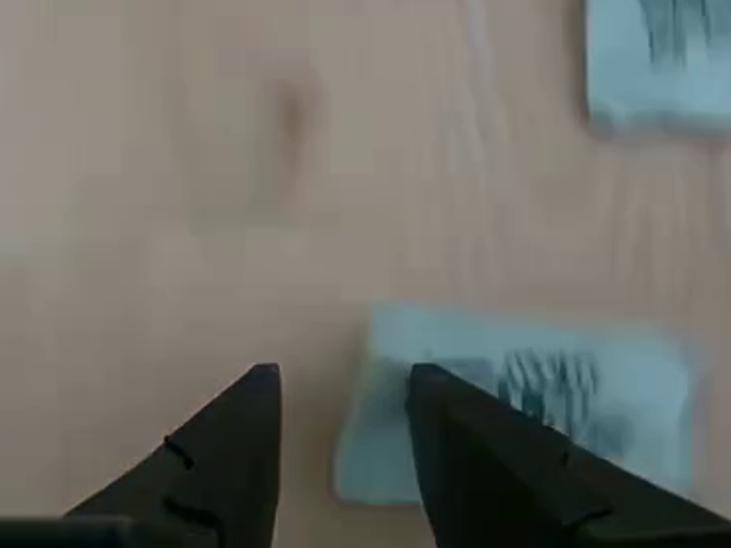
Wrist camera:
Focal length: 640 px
what is distance of the surface at (x=363, y=121) to the camera
Answer in inches. Answer: 5.2
How far is the surface at (x=580, y=405) from where the picture was taken? Answer in inches. Answer: 4.9
how far away is the surface at (x=497, y=507) from the camera in this shot
Answer in inches. Answer: 3.0
Can you tell if the surface at (x=261, y=452) is closer to the camera than the surface at (x=231, y=180)? (yes/no) Answer: yes
